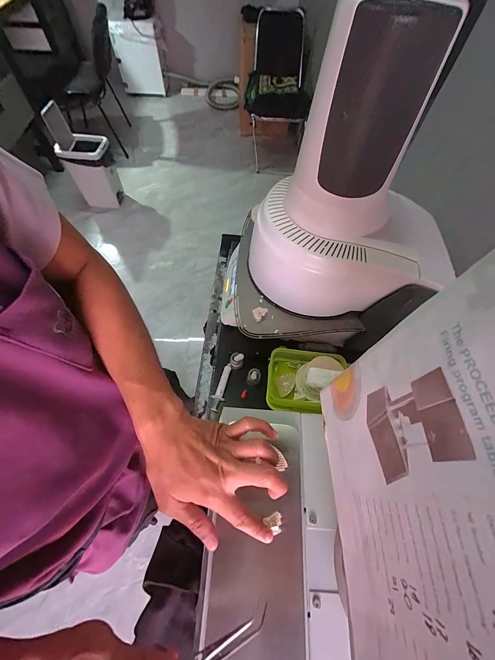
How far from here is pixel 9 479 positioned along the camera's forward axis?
0.230 m

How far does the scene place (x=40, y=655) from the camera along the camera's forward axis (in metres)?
0.216

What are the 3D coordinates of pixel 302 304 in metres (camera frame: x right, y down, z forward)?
(0.103, -0.047, 0.509)

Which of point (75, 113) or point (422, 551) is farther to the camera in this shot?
point (75, 113)

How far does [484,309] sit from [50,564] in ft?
1.532

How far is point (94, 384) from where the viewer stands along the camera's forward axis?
12.17 inches

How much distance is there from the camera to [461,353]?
0.100 metres

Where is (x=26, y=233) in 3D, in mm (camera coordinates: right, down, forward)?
(-200, -87, 244)

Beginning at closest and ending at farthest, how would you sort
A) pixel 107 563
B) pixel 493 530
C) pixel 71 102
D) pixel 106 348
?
pixel 493 530 < pixel 106 348 < pixel 107 563 < pixel 71 102

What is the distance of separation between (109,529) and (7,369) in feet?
1.045

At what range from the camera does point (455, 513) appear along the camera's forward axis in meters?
0.100

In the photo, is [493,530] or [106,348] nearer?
[493,530]

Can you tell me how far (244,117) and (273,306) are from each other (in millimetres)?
2222

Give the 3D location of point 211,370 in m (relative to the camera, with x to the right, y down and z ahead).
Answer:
(-0.084, 0.094, 0.635)

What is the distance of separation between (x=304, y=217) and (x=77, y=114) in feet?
8.597

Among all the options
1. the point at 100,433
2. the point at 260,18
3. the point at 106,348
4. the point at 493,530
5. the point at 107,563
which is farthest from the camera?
the point at 260,18

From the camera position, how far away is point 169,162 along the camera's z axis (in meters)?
2.144

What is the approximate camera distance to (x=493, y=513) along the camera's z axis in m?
0.086

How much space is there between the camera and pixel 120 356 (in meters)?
0.299

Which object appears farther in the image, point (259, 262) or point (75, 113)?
point (75, 113)

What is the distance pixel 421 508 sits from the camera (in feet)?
0.387

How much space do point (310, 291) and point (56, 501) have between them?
1.441ft
